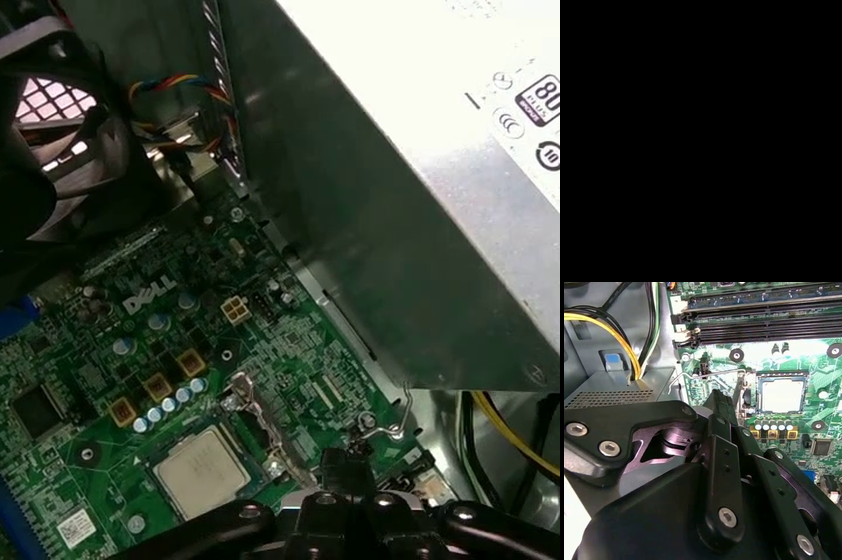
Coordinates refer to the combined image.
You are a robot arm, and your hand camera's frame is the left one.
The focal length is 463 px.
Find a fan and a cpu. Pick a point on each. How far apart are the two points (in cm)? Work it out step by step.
Fan: at (14, 151), depth ≈ 12.3 cm
Cpu: at (198, 471), depth ≈ 20.2 cm
Offset in the image plane ≈ 12.2 cm
Depth offset = 20.2 - 12.3 = 7.9 cm
Straight-line distance = √(offset in the image plane² + depth offset²) = √(12.2² + 7.9²) = 14.5 cm
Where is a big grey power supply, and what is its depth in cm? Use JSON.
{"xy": [470, 175], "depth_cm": 9.3}
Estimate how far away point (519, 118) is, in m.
0.097
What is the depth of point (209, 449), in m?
0.205
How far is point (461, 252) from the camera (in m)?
0.096
